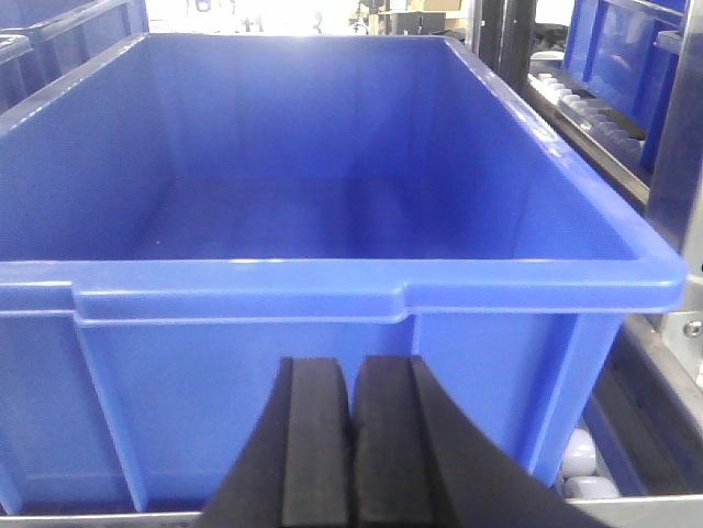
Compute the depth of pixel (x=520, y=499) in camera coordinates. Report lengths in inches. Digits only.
2.7

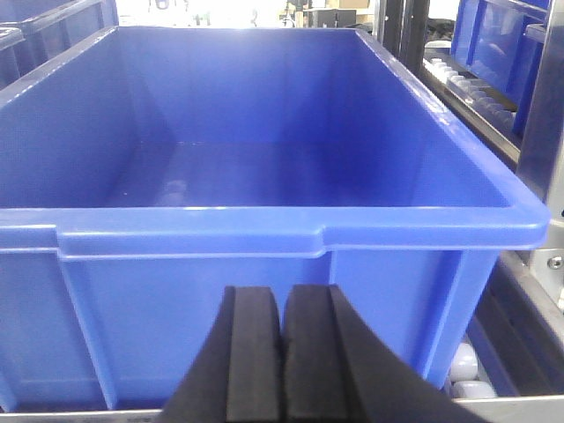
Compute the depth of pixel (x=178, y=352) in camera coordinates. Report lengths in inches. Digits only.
10.6

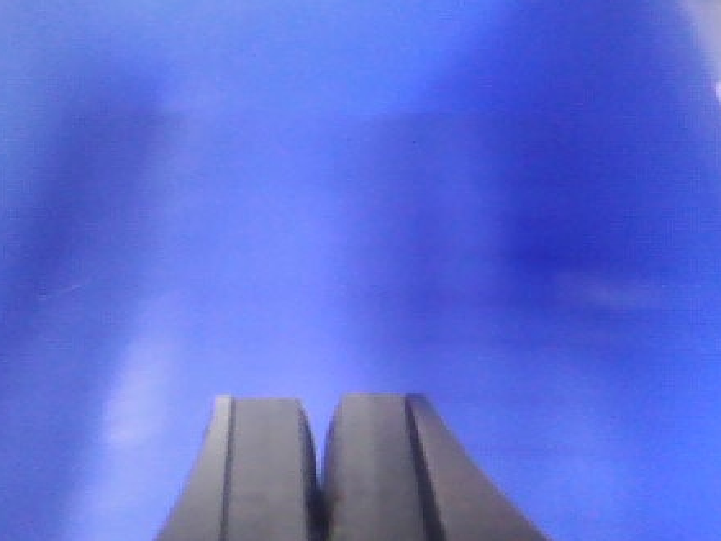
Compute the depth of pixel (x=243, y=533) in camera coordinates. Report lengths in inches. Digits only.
3.4

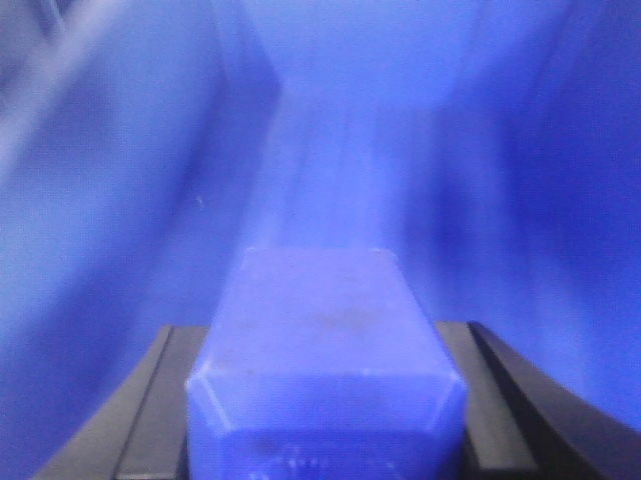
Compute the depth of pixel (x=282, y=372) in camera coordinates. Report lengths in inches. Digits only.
2.8

